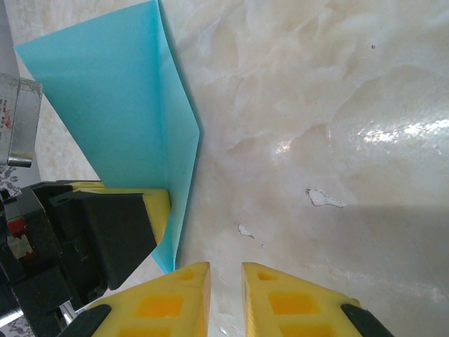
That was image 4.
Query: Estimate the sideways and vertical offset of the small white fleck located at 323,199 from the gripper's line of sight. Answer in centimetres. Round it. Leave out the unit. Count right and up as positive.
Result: [+4, +1]
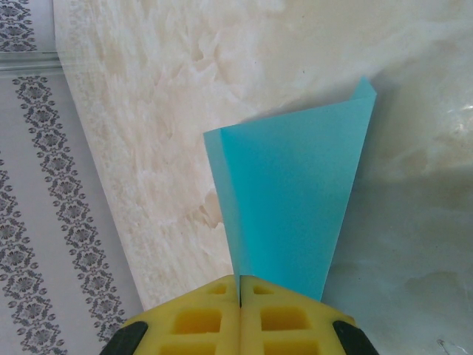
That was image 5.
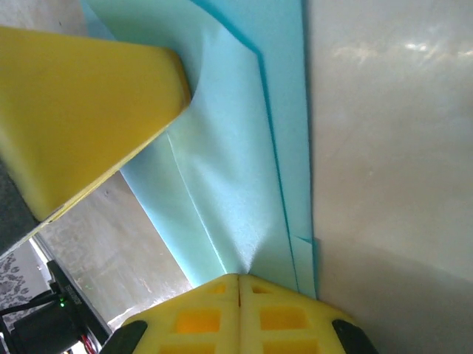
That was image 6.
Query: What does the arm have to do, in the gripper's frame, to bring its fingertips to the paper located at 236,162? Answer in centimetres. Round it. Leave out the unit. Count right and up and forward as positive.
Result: [+0, +4, +0]
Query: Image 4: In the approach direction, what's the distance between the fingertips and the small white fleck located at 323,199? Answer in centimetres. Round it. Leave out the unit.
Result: 3
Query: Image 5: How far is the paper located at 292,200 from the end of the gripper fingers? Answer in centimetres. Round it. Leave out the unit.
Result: 5
